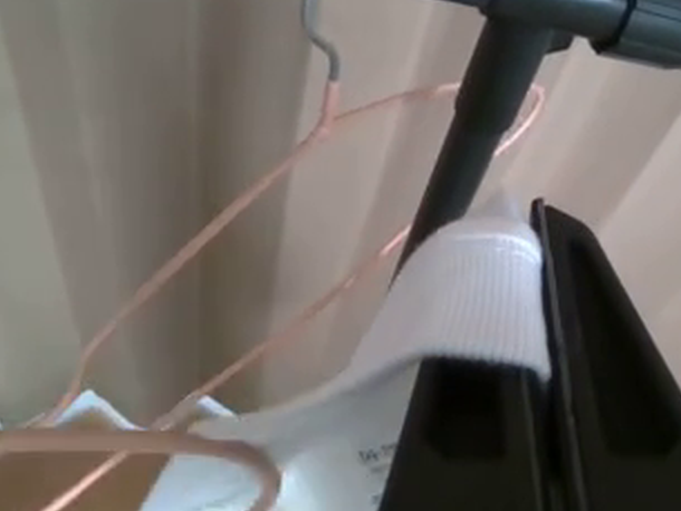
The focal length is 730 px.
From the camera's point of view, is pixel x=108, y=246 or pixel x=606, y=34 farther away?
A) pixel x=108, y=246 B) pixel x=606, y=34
A
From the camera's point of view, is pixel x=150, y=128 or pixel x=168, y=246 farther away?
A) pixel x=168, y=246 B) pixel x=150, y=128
A
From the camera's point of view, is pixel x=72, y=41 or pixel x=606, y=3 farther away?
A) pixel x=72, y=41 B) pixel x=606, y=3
A
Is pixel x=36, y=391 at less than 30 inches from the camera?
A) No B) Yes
A
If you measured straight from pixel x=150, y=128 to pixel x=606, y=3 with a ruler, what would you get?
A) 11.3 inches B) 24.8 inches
B
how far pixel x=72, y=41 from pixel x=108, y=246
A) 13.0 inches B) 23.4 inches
A
